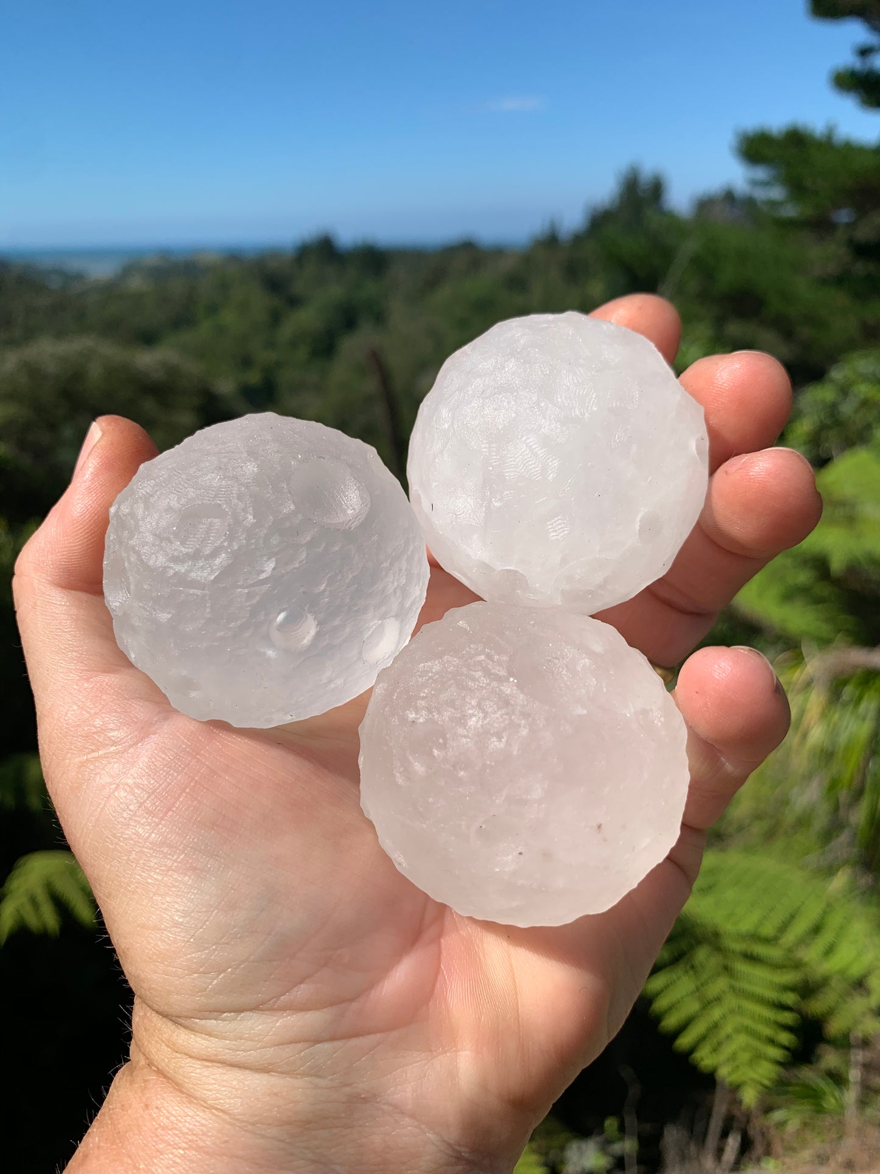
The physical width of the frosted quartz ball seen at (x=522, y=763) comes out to 0.048 metres.
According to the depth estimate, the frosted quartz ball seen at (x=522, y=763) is 0.135 metres from the camera.
